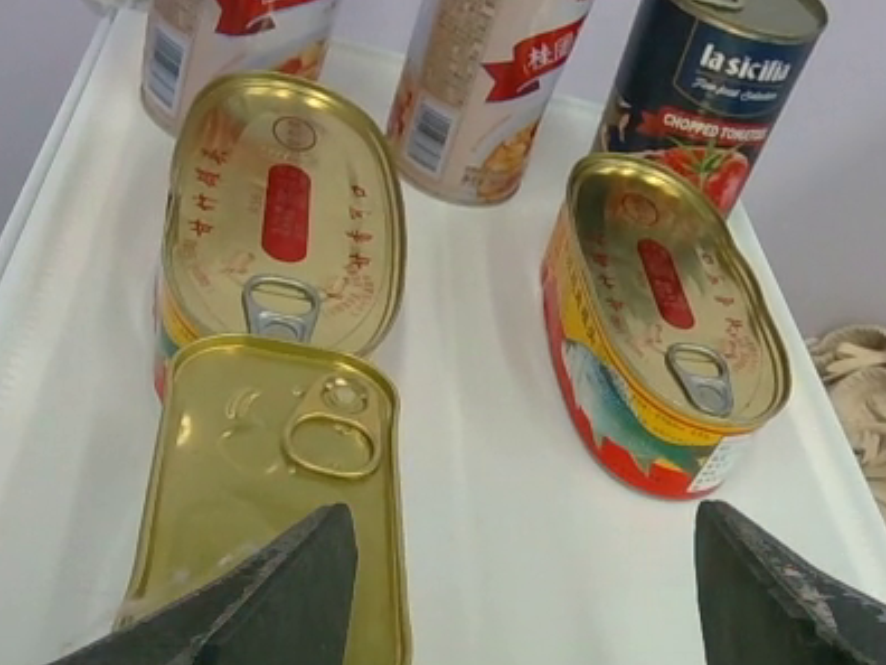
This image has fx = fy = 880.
(1) What's the actual width across the tin located at <667, 352> (millimetres)? No need to be exact. Don't use digits.
Solution: Eighty-four millimetres.
(2) Looking at this photo, what's the depth of the tin located at <667, 352> (millimetres)? No need to be exact. Don't use digits.
Solution: Two hundred ninety millimetres.
